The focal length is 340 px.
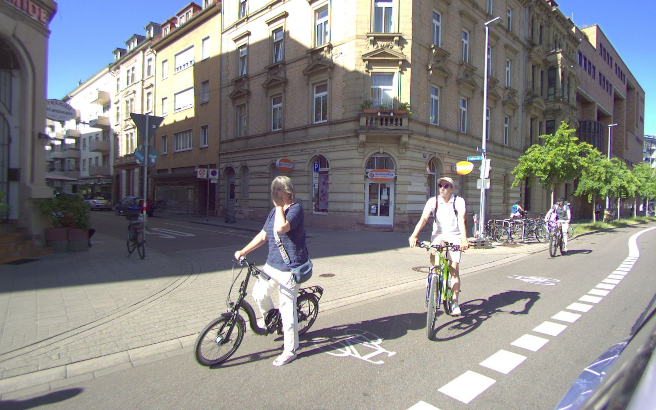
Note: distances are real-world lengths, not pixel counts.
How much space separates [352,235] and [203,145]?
16.3 metres

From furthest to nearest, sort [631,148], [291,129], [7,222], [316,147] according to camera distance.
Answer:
1. [631,148]
2. [291,129]
3. [316,147]
4. [7,222]

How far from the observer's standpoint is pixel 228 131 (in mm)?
23380

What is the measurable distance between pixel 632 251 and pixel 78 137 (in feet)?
191

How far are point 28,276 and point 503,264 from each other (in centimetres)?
1039

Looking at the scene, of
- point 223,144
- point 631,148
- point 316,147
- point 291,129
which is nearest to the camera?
point 316,147

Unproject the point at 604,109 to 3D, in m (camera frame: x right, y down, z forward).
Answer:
(35.04, -10.96, 42.37)

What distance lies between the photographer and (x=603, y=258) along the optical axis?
9.85m

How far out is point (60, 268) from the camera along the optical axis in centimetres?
700

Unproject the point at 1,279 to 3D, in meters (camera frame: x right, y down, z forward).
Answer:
(-5.64, 1.32, 5.94)

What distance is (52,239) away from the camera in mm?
8784

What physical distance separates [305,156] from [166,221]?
9.85 meters

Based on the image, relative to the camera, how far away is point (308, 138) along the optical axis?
17978mm

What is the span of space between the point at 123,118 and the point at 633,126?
73607mm

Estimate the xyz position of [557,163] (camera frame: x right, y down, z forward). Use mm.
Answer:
(13081, -2005, 18970)

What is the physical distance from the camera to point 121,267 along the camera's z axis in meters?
7.40

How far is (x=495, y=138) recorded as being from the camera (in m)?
21.8

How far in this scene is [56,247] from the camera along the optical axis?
8.80m

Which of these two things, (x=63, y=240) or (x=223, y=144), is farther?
(x=223, y=144)

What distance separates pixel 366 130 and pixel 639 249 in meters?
11.0

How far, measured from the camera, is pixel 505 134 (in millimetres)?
22758

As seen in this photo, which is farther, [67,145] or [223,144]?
[67,145]

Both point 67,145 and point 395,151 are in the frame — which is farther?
point 67,145
